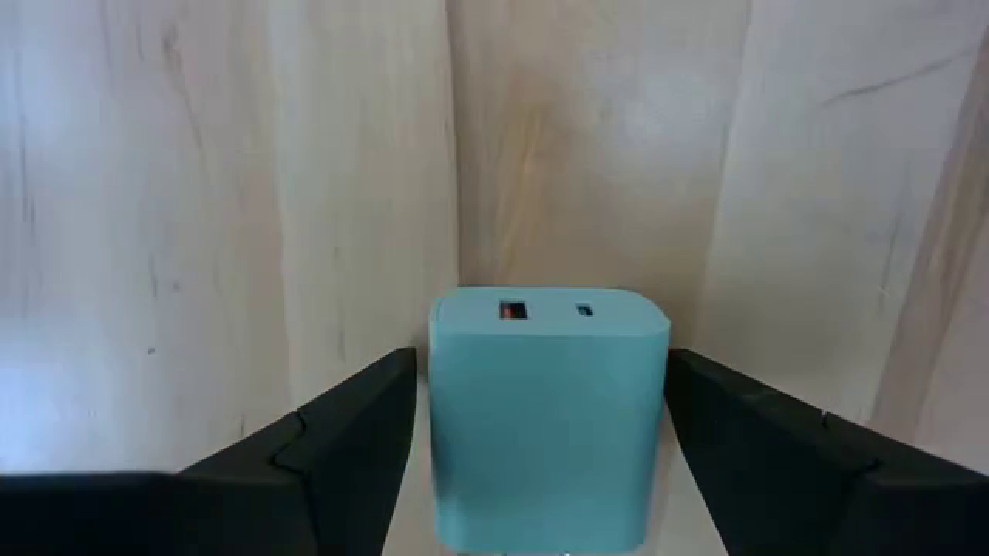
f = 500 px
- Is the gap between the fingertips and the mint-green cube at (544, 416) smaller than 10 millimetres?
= no
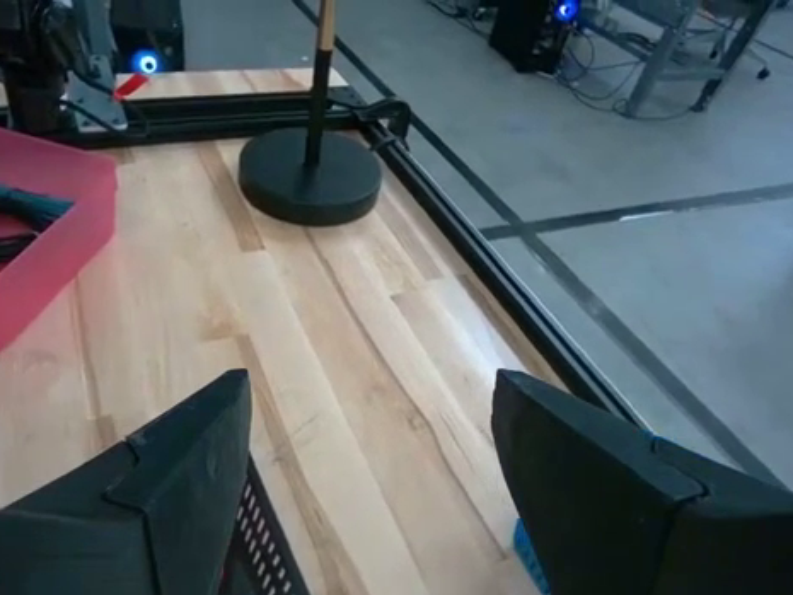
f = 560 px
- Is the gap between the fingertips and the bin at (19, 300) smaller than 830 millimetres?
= yes
